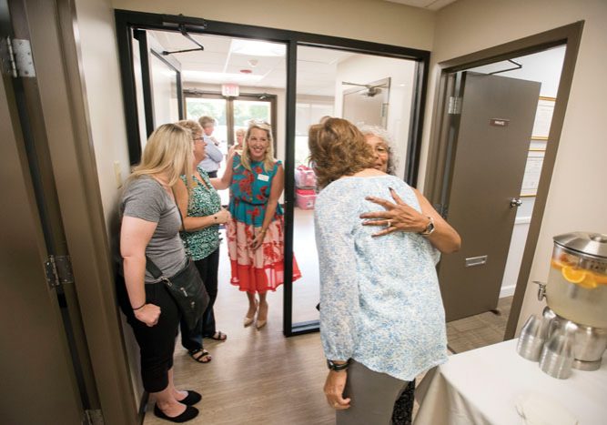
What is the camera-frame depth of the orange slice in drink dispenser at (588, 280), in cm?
98.3
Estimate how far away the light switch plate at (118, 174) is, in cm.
151.8
